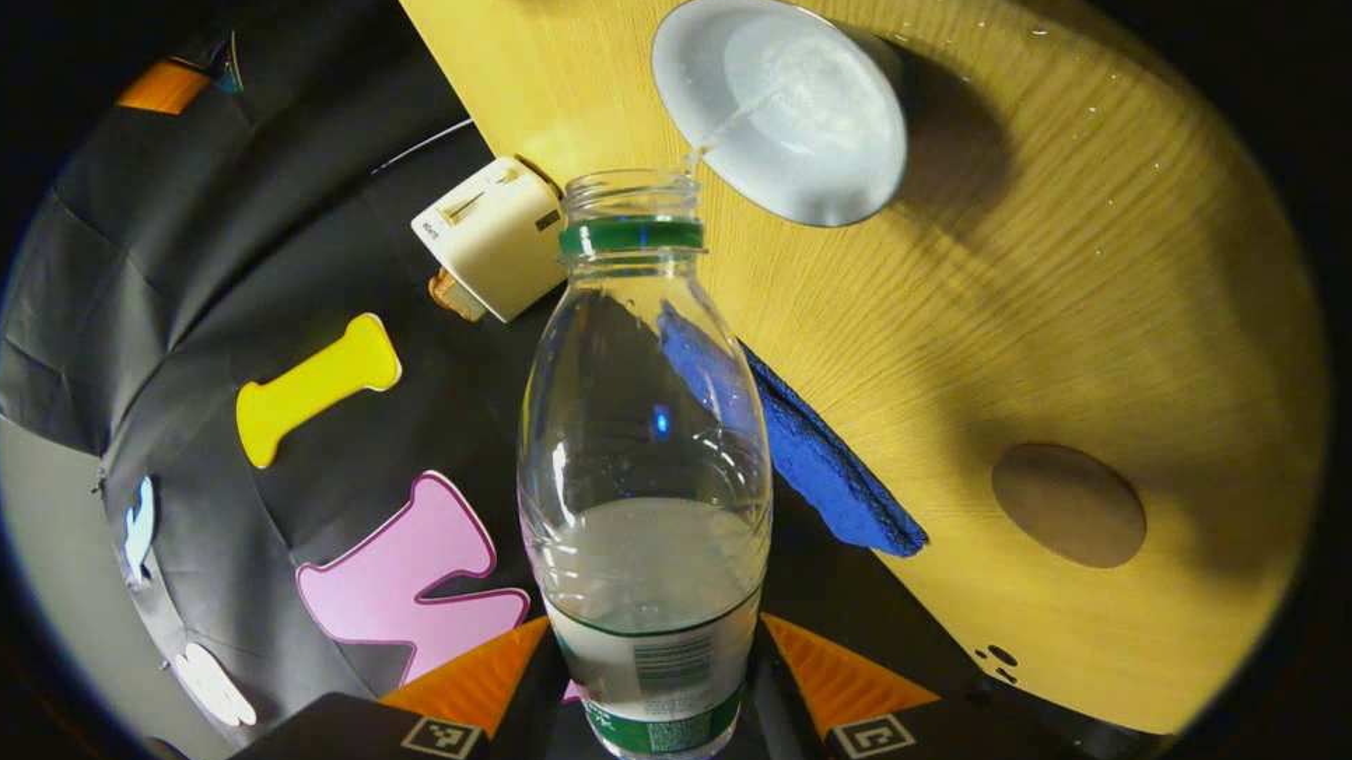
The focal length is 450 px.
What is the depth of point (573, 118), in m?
0.285
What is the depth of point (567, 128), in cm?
30.6
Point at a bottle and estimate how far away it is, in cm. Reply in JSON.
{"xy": [644, 494], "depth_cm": 8.6}
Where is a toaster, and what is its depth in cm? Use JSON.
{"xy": [491, 235], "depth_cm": 43.1}
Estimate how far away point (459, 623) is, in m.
0.401
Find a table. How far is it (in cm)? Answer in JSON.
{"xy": [1022, 326], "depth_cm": 10.9}
